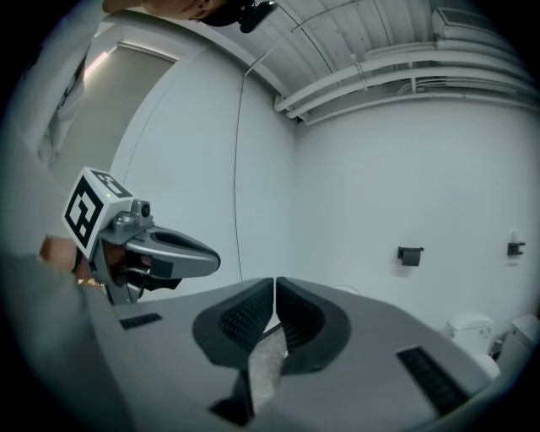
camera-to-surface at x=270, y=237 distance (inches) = 45.2
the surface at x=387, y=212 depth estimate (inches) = 32.3
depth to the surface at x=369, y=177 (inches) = 37.1
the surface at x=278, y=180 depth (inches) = 48.6
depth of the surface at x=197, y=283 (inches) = 26.1
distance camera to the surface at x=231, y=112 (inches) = 33.0
